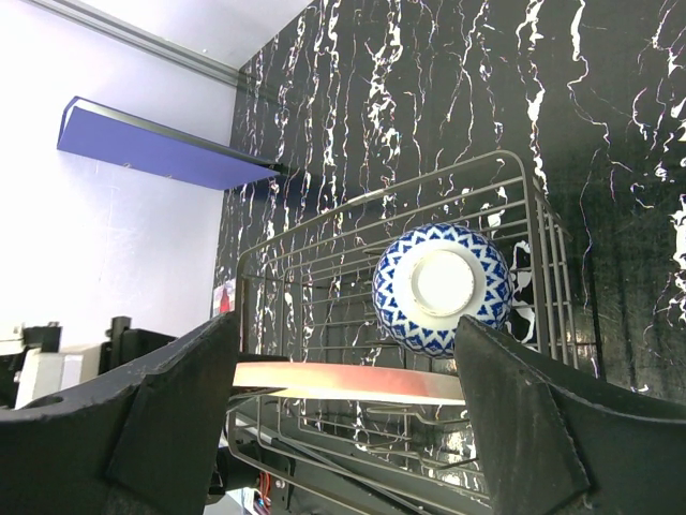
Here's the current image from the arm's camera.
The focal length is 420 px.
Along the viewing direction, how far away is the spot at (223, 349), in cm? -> About 12.9 centimetres from the camera.
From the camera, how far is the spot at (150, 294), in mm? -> The depth is 850 millimetres.
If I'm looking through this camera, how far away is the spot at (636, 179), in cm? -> The depth is 30.7 centimetres.
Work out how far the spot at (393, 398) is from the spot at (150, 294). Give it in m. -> Estimated: 0.736 metres.
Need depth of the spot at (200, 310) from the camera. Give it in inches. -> 35.9 inches from the camera.
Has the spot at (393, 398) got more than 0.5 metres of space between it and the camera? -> No.
